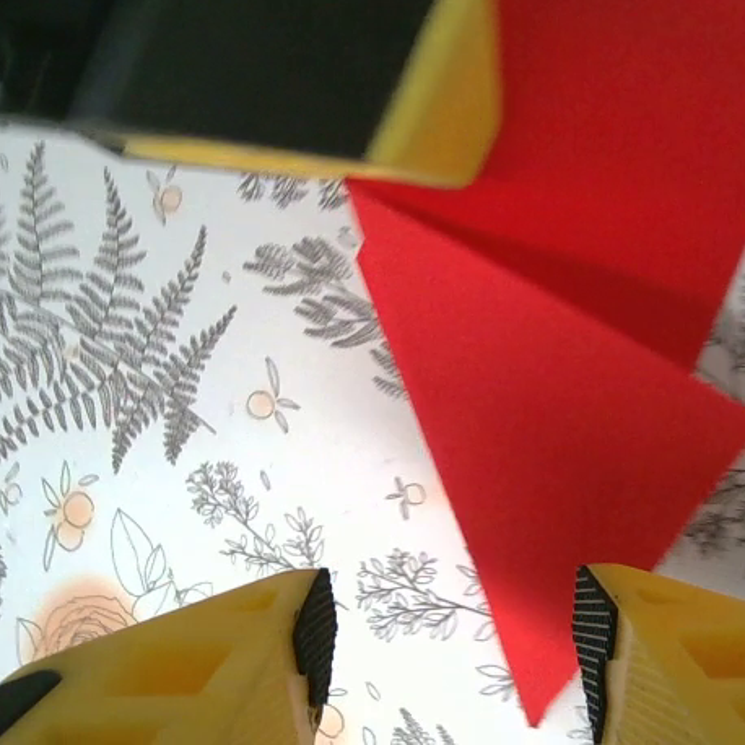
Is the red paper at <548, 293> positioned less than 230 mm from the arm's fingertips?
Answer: Yes.
